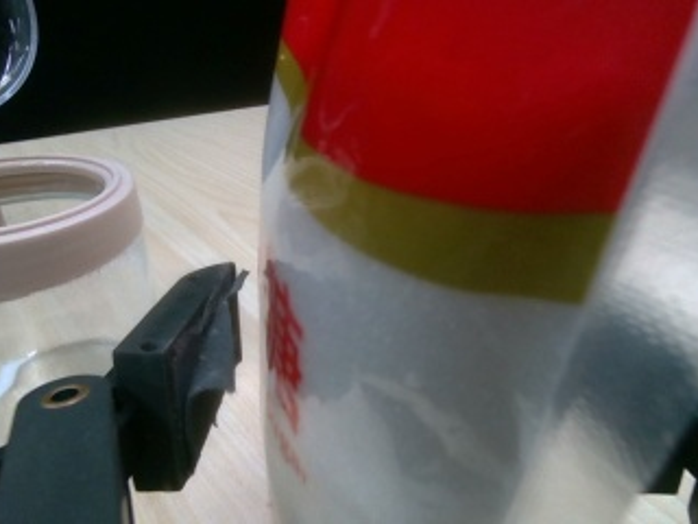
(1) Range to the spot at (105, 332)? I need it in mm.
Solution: 155 millimeters
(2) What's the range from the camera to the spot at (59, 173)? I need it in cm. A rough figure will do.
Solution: 18 centimeters
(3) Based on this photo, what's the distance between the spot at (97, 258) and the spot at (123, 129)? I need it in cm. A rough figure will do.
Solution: 48 centimeters
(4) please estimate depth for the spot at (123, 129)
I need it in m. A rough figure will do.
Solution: 0.56 meters
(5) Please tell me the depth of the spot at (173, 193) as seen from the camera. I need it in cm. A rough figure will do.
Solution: 40 centimeters
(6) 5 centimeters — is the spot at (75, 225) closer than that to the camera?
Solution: Nope
